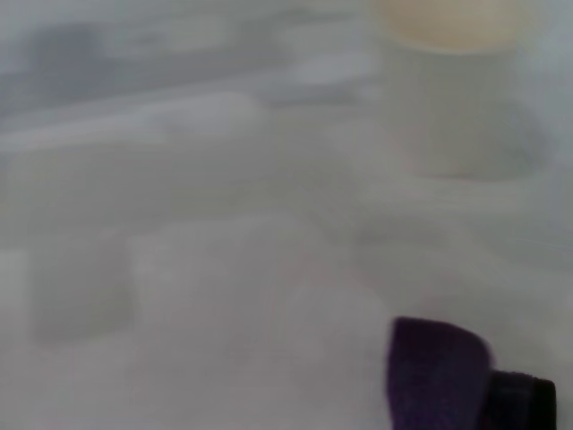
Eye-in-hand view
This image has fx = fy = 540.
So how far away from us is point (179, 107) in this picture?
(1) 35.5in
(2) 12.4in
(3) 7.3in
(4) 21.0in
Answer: 2
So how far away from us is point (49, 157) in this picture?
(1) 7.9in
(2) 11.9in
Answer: 2
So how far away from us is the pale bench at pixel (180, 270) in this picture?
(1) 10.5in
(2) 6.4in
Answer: 1
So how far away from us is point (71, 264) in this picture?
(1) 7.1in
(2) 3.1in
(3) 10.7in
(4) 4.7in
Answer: 3
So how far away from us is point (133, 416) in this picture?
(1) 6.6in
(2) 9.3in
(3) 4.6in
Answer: 2
